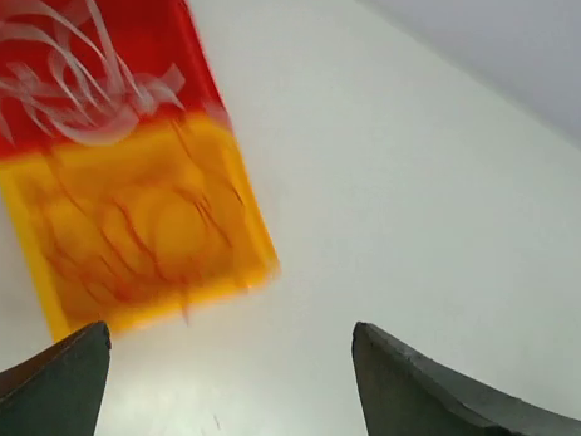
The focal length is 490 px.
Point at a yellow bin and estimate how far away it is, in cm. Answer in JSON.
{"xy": [138, 230], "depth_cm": 37.9}
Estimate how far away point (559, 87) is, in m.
0.50
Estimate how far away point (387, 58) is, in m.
0.49
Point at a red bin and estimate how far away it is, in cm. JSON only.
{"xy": [70, 60], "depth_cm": 35.6}
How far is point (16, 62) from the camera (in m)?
0.34
